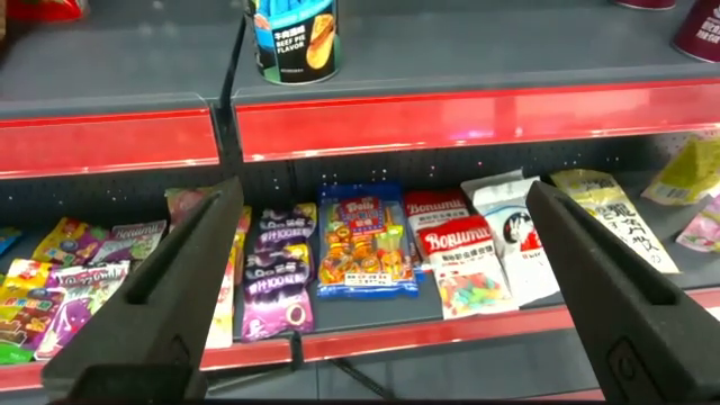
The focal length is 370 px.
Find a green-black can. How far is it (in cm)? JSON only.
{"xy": [294, 39], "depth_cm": 24.6}
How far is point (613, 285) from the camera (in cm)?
8.4
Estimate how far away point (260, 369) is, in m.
0.88
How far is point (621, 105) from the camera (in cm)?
28.0
